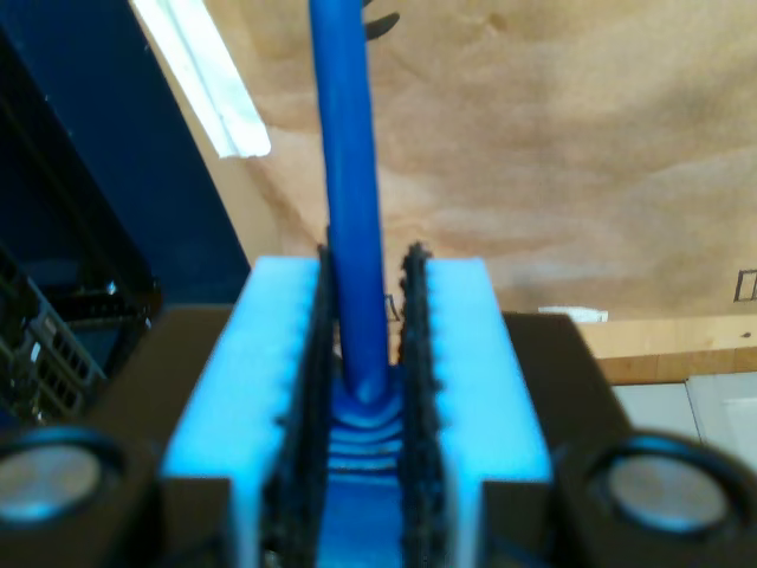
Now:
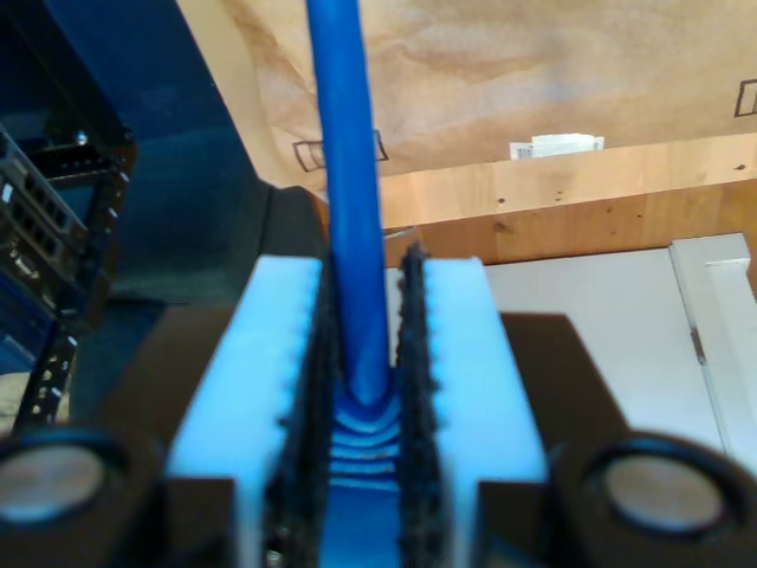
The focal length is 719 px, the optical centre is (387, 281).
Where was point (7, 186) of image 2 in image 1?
[36, 345]
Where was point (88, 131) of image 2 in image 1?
[117, 282]
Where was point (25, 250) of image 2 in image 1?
[46, 405]
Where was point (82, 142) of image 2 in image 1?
[111, 291]
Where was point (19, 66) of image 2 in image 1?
[60, 224]
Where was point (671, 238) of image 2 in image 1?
[688, 374]
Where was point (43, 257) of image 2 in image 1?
[62, 411]
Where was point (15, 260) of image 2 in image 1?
[36, 416]
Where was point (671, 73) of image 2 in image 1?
[671, 261]
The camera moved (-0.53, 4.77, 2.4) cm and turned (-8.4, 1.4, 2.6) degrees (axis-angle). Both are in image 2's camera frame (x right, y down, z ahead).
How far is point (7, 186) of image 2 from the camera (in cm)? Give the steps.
Same point in image 1: (36, 345)
Lens distortion: small
With the camera's turn undone = (36, 345) rotated by (8.4, -1.4, -2.6) degrees = (16, 256)
Disparity in y = 256 - 186 = 70 px
Pixels from centre = 256 - 281 = -25 px
Depth = (focal length × move down - pixels from centre × move ahead) / disparity = (719 × 4.77 - (-25) × 2.4) / 70 = (3429.63 - (-60)) / 70 = 3489.63 / 70 = 49.9 cm
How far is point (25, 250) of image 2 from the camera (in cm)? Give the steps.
Same point in image 1: (46, 405)
Lens distortion: small
With the camera's turn undone = (46, 405) rotated by (8.4, -1.4, -2.6) degrees = (33, 315)
Disparity in y = 315 - 250 = 65 px
Pixels from centre = 315 - 281 = 34 px
Depth = (focal length × move down - pixels from centre × move ahead) / disparity = (719 × 4.77 - 34 × 2.4) / 65 = (3429.63 - 81.6) / 65 = 3348.03 / 65 = 51.5 cm
